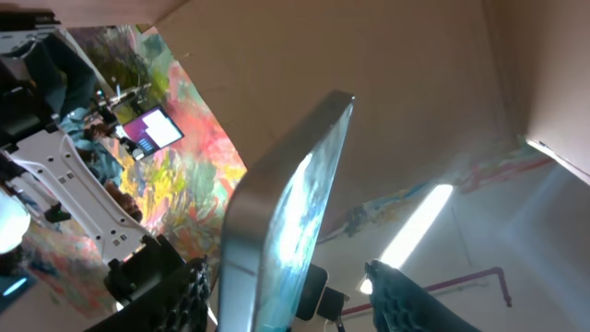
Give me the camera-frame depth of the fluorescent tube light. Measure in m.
The fluorescent tube light lies at roughly 2.492m from the camera.
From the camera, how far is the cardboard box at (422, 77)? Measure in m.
The distance between the lens and the cardboard box at (422, 77) is 0.802m.
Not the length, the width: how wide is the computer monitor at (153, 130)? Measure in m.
From the image, the width of the computer monitor at (153, 130) is estimated at 0.328m.
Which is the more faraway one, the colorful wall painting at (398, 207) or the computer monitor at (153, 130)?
Given the colorful wall painting at (398, 207) and the computer monitor at (153, 130), the farther one from the lens is the colorful wall painting.
